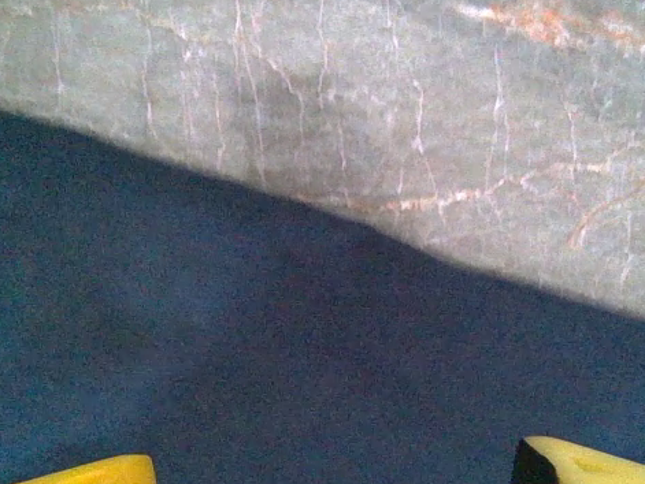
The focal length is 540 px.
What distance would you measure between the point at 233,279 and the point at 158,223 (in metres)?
0.03

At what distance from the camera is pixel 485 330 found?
164 mm

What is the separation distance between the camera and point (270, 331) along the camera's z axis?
16.0 cm

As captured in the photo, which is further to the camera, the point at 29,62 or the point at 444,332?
the point at 444,332

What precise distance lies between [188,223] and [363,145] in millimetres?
53

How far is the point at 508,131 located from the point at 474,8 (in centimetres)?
3.4

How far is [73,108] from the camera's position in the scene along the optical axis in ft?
0.47

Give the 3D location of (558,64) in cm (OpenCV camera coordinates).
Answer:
(6.4, -4.8, 14.8)

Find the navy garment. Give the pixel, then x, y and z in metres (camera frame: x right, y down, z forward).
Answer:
(238,391), at (-0.026, 0.046, 0.163)

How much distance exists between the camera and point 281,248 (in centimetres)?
15.4

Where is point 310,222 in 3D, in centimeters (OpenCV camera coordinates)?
(-0.3, -0.5, 15.3)

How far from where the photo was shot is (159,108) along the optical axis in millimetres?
144

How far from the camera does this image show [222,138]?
0.482 feet

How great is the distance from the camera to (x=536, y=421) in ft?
0.56

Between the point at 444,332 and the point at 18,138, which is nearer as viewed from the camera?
the point at 18,138

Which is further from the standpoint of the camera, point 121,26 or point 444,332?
point 444,332

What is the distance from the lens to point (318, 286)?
0.517 ft
